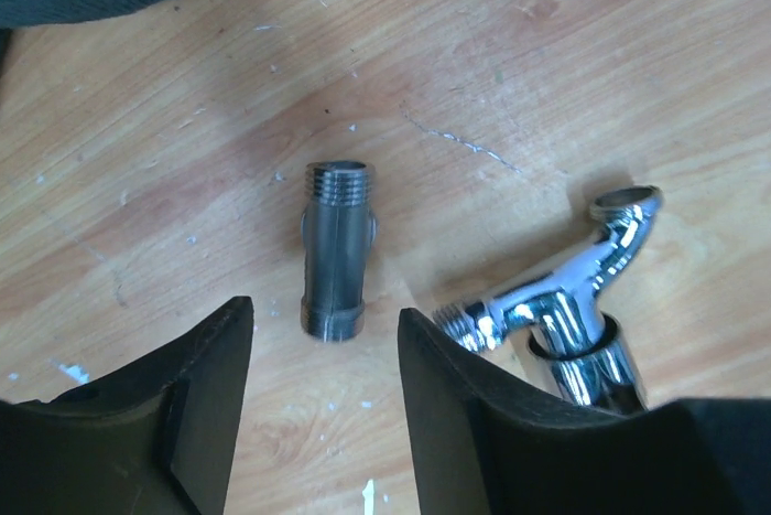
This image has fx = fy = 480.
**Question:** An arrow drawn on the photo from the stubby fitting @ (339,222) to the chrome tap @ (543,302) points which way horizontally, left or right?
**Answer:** Right

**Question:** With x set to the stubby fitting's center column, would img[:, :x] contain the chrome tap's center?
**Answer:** No

